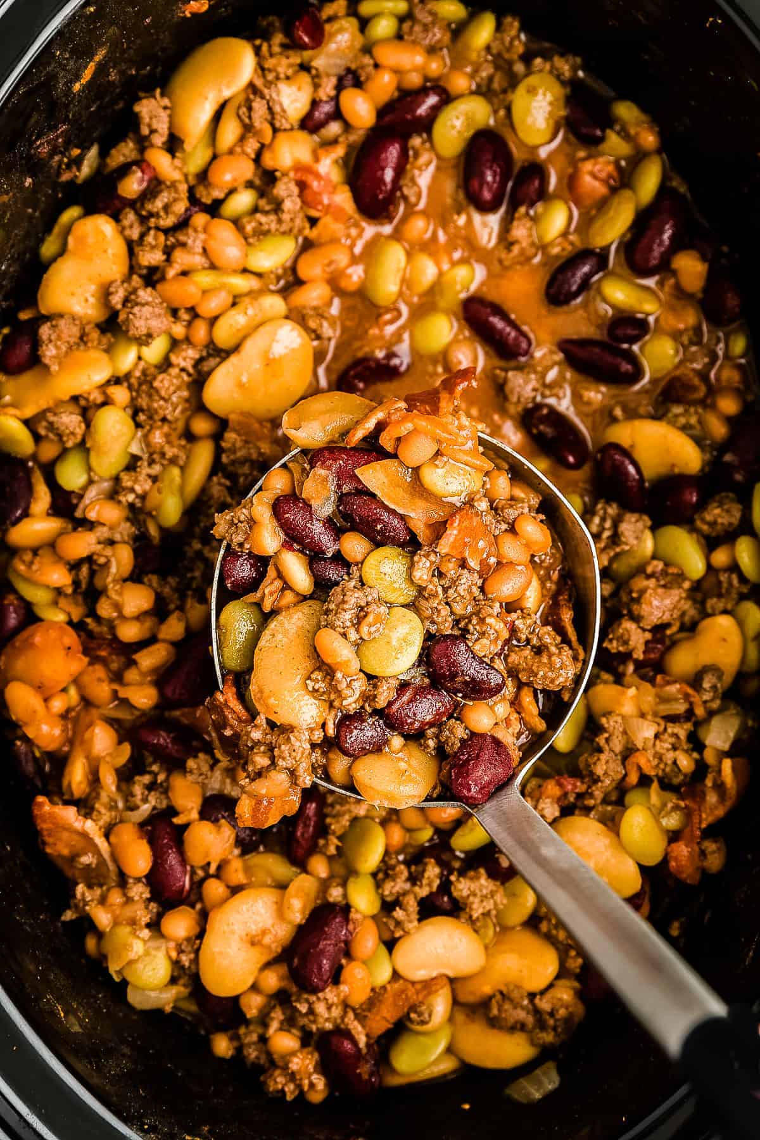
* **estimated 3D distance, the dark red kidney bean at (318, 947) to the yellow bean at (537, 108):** 17.4 cm
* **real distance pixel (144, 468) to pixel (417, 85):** 9.7 cm
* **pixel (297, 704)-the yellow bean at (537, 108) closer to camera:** pixel (297, 704)
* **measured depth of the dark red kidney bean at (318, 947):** 28.2 cm
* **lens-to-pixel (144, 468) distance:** 29.9 cm
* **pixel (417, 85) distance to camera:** 30.3 cm
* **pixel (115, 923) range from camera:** 29.0 cm
